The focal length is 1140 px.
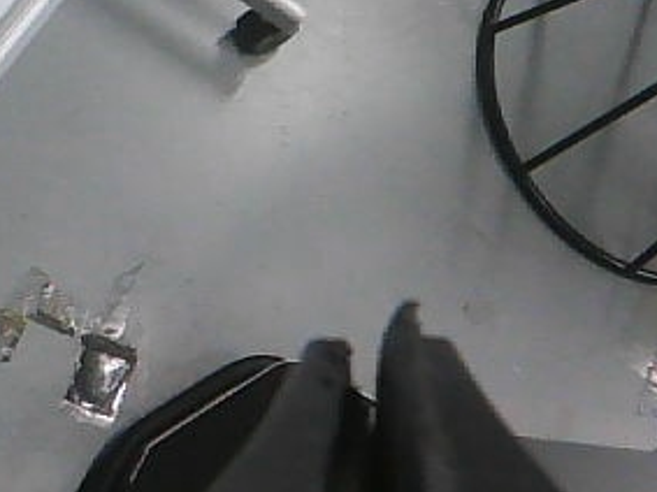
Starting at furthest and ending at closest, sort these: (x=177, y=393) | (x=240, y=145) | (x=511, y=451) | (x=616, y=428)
(x=616, y=428) > (x=240, y=145) > (x=177, y=393) > (x=511, y=451)

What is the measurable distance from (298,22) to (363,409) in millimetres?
1080

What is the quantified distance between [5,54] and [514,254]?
3.255 ft

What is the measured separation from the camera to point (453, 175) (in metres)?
1.32

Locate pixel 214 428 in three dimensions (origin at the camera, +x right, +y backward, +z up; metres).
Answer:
(-0.097, -1.001, -0.156)

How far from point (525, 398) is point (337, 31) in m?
0.47

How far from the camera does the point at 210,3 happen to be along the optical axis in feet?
4.06

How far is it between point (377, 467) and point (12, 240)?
1006 millimetres

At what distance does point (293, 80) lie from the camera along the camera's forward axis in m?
1.26

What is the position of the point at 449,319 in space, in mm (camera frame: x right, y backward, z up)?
(133, -1259, -80)

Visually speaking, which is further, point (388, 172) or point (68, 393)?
point (388, 172)

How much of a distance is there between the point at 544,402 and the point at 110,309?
49.9 centimetres

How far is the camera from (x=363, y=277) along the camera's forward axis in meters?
1.23

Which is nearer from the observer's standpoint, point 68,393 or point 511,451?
point 511,451

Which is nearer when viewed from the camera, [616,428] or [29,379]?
[29,379]

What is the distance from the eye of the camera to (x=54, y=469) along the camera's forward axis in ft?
3.40

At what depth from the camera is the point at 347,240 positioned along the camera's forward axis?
122.9 centimetres

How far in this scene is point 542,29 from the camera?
1448 mm

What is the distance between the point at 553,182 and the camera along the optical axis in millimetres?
1381

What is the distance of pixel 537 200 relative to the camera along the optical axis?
134.4 cm

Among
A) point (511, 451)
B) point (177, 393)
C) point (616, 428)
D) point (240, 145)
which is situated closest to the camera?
point (511, 451)

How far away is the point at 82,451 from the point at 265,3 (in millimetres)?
472

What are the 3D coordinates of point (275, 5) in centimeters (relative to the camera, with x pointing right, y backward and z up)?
(-5.5, -116.1, 24.7)
